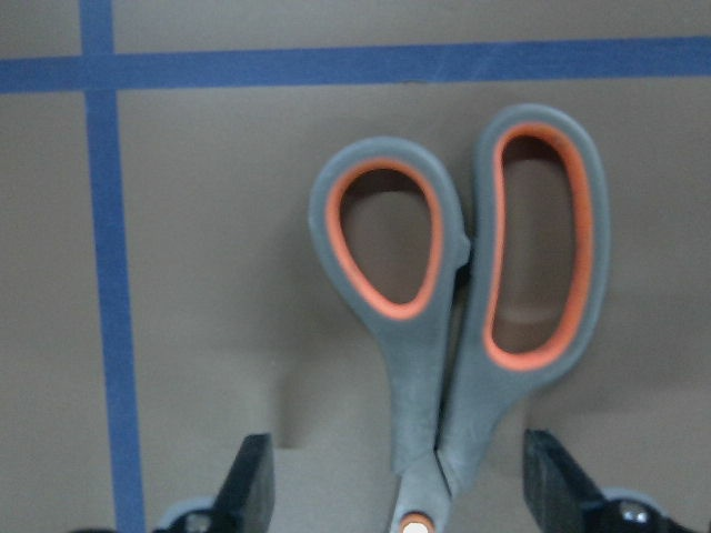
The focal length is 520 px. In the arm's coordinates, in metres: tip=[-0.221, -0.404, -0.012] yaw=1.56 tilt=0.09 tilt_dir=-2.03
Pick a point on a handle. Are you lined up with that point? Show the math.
Handle: pixel (492, 376)
Spot straight below the gripper: (396, 453)
Offset right in the picture ~ 0.027 m
Offset up in the picture ~ 0.028 m
Picture right, in the arm's axes = (cos(yaw), sin(yaw)) = (cos(1.56), sin(1.56)) = (0.011, 1.000)
Picture up, in the arm's axes = (-sin(yaw), cos(yaw)) = (-1.000, 0.011)
Move = offset right * picture right + offset up * picture up = 0.027 * (0.011, 1.000) + 0.028 * (-1.000, 0.011) = (-0.028, 0.027) m
Goal = tip + move = (-0.221, -0.404) + (-0.028, 0.027) = (-0.249, -0.377) m
Length of the move = sqrt((-0.028)**2 + 0.027**2) = 0.039 m
Lined up (within 0.02 m)? 0.039 >= 0.02, so no
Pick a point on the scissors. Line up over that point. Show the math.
Scissors: pixel (440, 443)
Spot straight below the gripper: (396, 453)
Offset right in the picture ~ 0.013 m
Offset up in the picture ~ 0.008 m
Picture right, in the arm's axes = (cos(yaw), sin(yaw)) = (cos(1.56), sin(1.56)) = (0.011, 1.000)
Picture up, in the arm's axes = (-sin(yaw), cos(yaw)) = (-1.000, 0.011)
Move = offset right * picture right + offset up * picture up = 0.013 * (0.011, 1.000) + 0.008 * (-1.000, 0.011) = (-0.008, 0.013) m
Goal = tip + move = (-0.221, -0.404) + (-0.008, 0.013) = (-0.229, -0.391) m
Length of the move = sqrt((-0.008)**2 + 0.013**2) = 0.015 m
Already lined up (within 0.02 m)? 0.015 < 0.02, so yes
